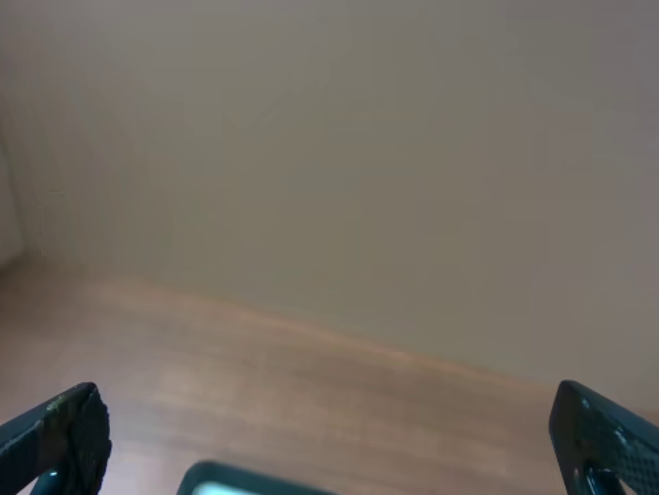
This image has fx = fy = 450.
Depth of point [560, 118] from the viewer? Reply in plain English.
Point [560, 118] has a depth from the camera of 19.3 inches.

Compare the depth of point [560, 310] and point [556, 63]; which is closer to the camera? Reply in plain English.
Of point [560, 310] and point [556, 63], the camera is closer to point [556, 63].

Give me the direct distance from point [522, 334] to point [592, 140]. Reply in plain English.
Taking depth into account, point [522, 334] and point [592, 140] are 12.4 inches apart.

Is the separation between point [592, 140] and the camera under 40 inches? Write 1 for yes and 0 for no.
1

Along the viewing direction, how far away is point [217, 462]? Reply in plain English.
By my estimate, point [217, 462] is 19.8 inches from the camera.

